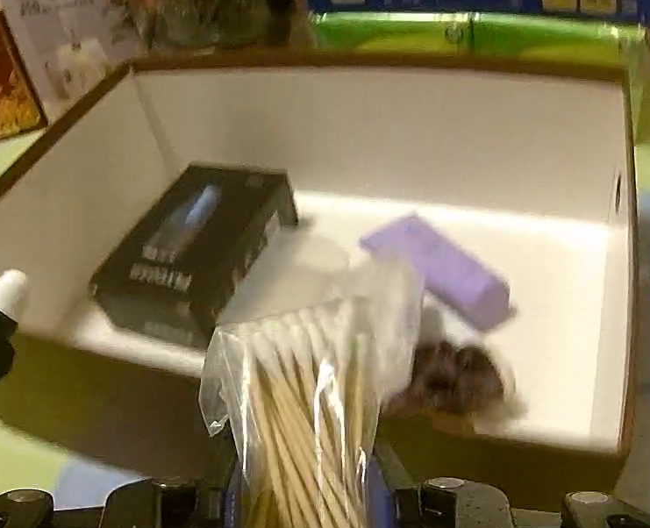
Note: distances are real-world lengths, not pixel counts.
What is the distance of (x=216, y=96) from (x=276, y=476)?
36.1 cm

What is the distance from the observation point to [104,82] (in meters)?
0.432

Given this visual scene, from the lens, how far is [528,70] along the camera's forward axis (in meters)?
0.354

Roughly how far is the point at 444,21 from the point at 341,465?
16.41 inches

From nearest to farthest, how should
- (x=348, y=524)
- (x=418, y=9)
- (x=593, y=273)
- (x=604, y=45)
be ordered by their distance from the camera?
1. (x=348, y=524)
2. (x=593, y=273)
3. (x=604, y=45)
4. (x=418, y=9)

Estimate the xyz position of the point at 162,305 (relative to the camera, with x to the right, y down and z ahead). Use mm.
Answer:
(-91, 23, 362)

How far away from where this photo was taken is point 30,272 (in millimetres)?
385

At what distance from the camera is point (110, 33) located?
0.546m

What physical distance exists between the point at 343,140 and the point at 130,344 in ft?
0.633

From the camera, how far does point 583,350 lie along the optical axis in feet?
1.117

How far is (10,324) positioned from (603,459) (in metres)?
0.195

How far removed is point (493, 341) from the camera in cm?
35.7

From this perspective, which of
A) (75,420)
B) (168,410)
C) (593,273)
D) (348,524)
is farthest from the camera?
(593,273)

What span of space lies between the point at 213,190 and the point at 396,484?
0.343 metres

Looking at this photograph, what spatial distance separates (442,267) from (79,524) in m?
0.302

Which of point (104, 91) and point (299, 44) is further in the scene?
point (299, 44)

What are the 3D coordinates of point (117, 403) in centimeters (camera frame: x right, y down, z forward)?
(-8.7, 5.8, 26.3)

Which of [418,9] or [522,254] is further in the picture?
[418,9]

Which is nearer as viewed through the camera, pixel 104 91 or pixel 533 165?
pixel 533 165

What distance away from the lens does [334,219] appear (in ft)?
1.499

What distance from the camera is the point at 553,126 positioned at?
371mm

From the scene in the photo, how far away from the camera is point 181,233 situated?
39.9cm

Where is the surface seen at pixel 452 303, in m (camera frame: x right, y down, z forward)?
(0.070, 0.021, 0.357)
